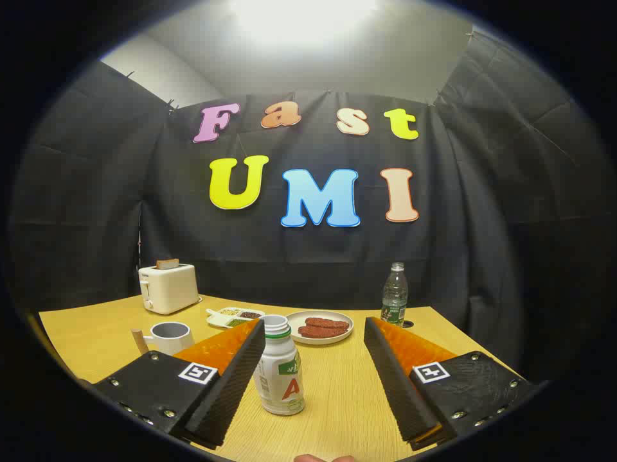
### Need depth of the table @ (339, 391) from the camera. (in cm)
24.3 cm

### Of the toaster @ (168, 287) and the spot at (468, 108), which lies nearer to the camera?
the toaster @ (168, 287)

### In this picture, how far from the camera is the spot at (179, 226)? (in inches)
37.0 in

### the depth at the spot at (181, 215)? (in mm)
946 mm

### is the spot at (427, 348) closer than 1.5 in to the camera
no

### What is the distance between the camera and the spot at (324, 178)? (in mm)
895 mm

